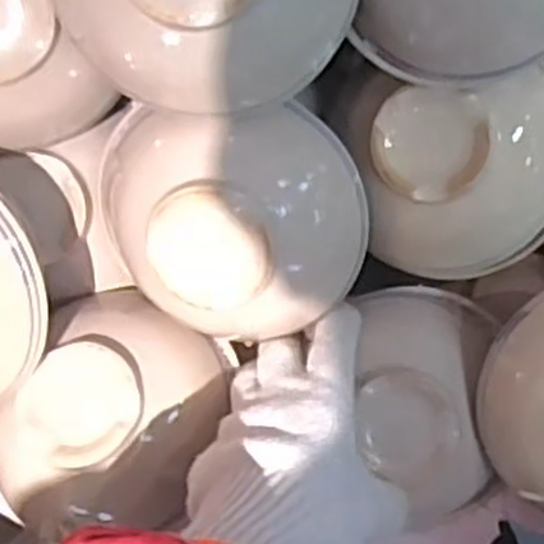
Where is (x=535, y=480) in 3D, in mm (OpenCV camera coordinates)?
(142, 113, 450)

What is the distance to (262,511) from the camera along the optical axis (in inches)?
14.44

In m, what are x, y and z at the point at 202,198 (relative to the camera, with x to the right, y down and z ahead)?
(-0.032, -0.035, 0.413)

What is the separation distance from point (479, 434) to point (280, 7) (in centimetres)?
25.0

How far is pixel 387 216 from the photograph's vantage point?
0.48m

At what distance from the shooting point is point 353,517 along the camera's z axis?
39.0cm

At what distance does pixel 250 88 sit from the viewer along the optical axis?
0.44 m

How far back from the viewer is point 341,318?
0.47 m

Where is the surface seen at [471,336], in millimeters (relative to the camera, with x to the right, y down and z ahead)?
(117, 37, 487)

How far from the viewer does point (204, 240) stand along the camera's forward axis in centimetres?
41.9

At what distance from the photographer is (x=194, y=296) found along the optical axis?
1.414 feet

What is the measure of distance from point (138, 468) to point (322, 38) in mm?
240

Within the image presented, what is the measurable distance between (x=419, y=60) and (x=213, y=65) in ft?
0.38

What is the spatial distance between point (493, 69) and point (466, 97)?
0.065 feet

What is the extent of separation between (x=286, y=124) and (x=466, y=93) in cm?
9.5

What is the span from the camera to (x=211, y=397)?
484mm

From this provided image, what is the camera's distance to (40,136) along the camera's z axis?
1.593 ft
